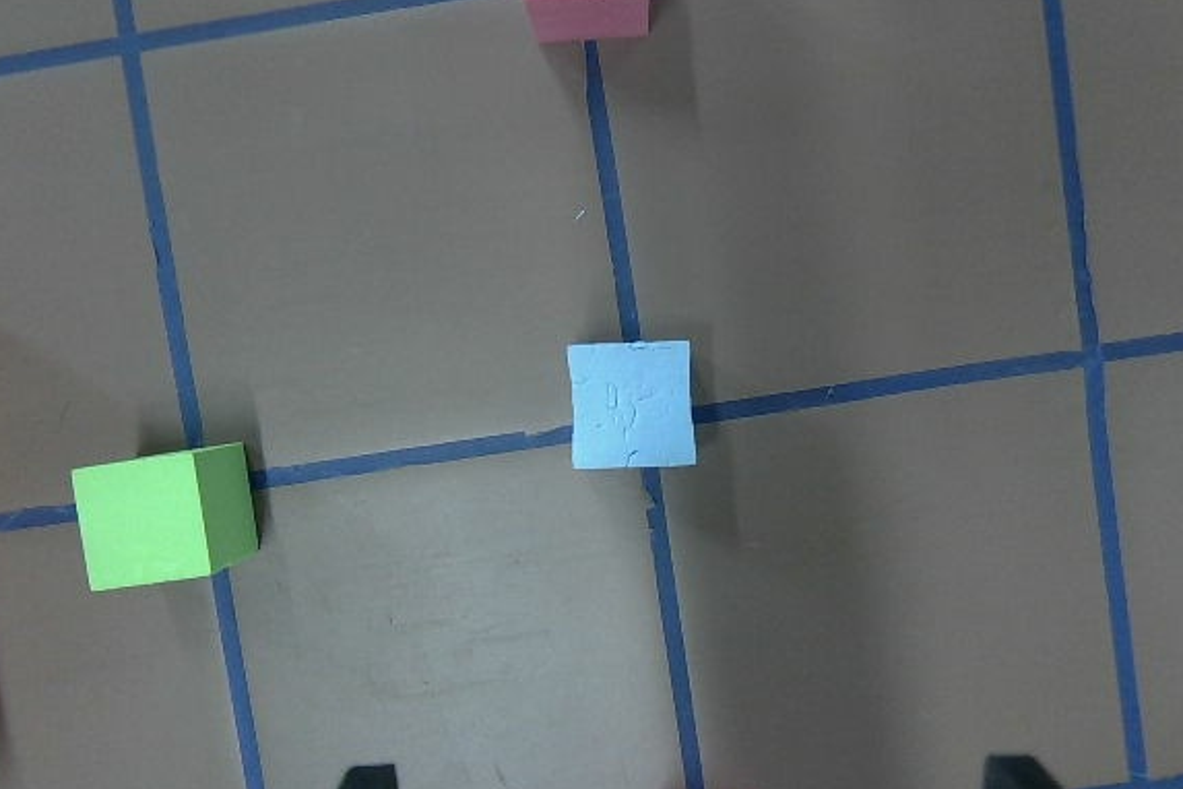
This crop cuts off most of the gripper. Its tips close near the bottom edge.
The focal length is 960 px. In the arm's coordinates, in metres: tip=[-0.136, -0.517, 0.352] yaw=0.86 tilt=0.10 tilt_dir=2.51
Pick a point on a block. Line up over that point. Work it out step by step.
Block: pixel (166, 517)
Spot straight below the gripper: (645, 537)
Gap right in the image ≈ -0.230 m
Gap up in the image ≈ 0.019 m
Image right, in the arm's axes = (cos(yaw), sin(yaw)) = (cos(0.86), sin(0.86)) = (0.652, 0.758)
Image up, in the arm's axes = (-sin(yaw), cos(yaw)) = (-0.758, 0.652)
Move = gap right × image right + gap up × image up = -0.230 × (0.652, 0.758) + 0.019 × (-0.758, 0.652) = (-0.164, -0.162) m
Target = tip + move = (-0.136, -0.517) + (-0.164, -0.162) = (-0.300, -0.679) m
Length of the move = √((-0.164)² + (-0.162)²) = 0.231 m
Lined up before moving (within 0.02 m)? 0.231 ≥ 0.02, so no
